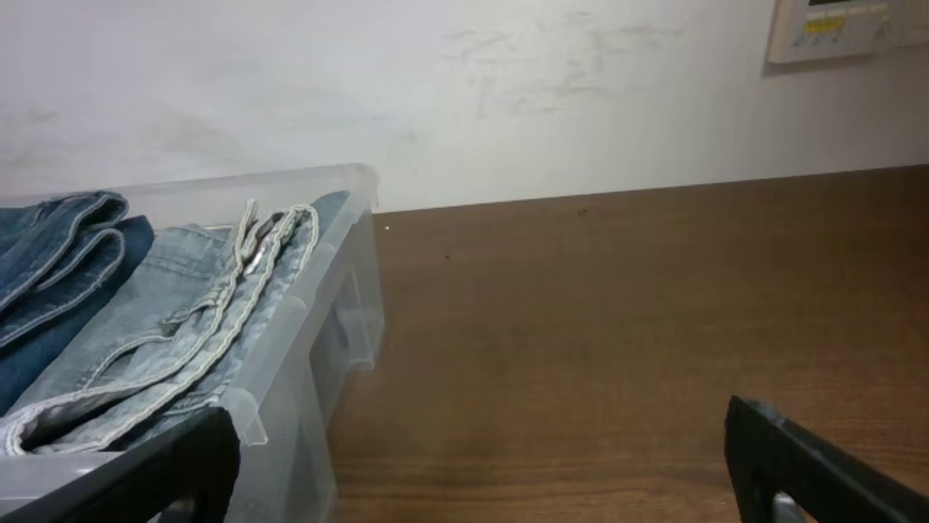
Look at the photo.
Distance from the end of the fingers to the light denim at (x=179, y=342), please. 19.5 cm.
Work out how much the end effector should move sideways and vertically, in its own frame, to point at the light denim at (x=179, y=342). 14.0 cm left, 6.2 cm down.
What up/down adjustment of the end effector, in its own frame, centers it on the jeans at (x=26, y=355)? 9.1 cm down.
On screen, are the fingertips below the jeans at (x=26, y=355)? Yes.
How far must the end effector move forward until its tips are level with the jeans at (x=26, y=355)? 14.8 cm.
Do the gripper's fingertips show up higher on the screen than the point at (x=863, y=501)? Yes.
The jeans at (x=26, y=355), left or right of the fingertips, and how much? 25.1 cm left.
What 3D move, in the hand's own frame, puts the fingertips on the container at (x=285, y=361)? 7.1 cm left, 4.5 cm down, 8.4 cm forward.
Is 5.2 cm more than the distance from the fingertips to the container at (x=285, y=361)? No.
